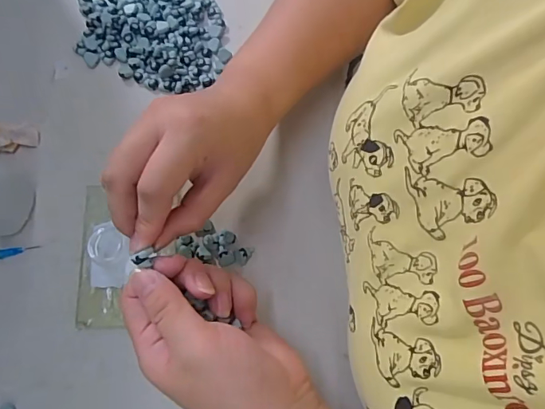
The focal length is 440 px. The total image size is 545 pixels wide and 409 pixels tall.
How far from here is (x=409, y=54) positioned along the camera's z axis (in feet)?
0.79

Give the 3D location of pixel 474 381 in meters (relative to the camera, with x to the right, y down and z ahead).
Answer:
(0.087, 0.076, 0.190)

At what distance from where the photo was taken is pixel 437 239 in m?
0.22

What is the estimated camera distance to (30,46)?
37.8 centimetres

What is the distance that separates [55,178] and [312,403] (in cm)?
25.7

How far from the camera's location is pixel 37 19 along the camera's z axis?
38.6cm

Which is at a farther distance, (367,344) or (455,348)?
(367,344)

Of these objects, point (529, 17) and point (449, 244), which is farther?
point (449, 244)

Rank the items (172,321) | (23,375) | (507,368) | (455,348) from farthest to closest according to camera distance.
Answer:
(23,375), (172,321), (455,348), (507,368)

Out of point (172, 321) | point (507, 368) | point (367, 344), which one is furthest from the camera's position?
point (367, 344)

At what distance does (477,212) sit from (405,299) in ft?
0.19

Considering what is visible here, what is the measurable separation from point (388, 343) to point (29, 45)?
371 millimetres

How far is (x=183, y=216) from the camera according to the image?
0.820 ft

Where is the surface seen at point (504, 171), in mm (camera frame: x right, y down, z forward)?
(99, -14, 188)

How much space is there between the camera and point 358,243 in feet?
0.85

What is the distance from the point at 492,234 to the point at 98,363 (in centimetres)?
27.0

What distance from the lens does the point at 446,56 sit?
0.22 meters

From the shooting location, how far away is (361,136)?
25.7cm

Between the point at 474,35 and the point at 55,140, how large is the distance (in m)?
0.32

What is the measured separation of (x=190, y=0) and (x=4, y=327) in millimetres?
305

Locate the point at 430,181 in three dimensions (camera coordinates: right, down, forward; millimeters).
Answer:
(79, -12, 222)

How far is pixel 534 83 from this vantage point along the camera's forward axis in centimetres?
18.0

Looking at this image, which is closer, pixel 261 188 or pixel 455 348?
pixel 455 348
